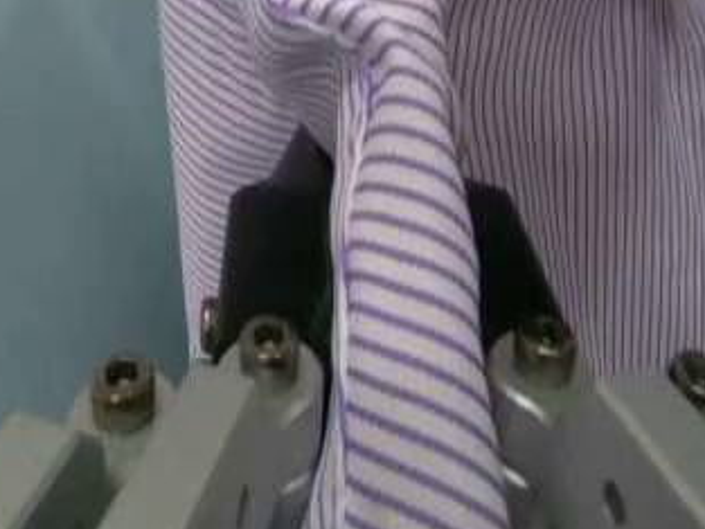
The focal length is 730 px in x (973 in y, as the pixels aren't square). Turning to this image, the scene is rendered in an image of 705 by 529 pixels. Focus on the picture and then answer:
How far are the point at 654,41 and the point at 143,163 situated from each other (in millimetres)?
692

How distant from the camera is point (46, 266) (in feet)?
2.097

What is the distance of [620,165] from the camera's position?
0.170m

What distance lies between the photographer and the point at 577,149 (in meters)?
0.168

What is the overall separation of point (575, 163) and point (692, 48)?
3.3 cm

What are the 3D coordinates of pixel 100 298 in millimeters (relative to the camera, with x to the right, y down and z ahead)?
(-248, 25, 701)

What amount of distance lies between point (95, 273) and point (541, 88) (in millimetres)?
612

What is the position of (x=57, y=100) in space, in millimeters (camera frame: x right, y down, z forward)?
(-289, -120, 682)

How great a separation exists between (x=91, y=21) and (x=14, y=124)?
136 millimetres

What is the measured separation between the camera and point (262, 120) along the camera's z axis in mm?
146

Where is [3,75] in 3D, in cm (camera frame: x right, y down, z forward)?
(-31.7, -12.8, 62.7)

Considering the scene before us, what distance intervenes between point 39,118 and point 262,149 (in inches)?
23.02

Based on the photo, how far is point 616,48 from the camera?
16.3 centimetres

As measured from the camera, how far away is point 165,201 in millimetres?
821

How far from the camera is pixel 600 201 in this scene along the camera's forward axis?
17.1cm

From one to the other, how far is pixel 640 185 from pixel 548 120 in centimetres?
2.6

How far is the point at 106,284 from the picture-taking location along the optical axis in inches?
28.00

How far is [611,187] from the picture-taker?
17.1cm
